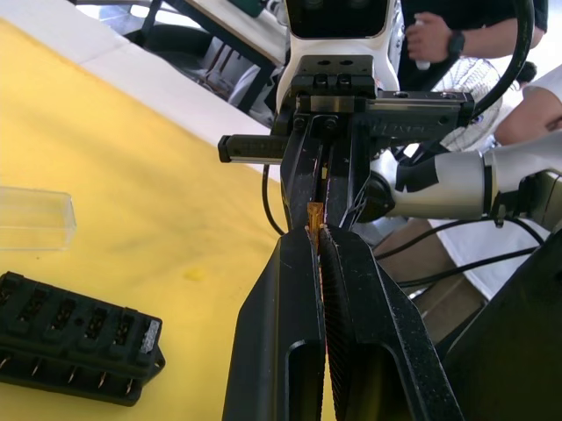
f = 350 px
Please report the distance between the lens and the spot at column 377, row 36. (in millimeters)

156 millimeters

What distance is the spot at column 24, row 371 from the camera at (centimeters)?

16.5 centimeters

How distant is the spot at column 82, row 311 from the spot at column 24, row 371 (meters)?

0.035 meters

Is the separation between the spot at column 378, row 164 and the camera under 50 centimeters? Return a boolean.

true

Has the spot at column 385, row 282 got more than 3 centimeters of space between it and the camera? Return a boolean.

true

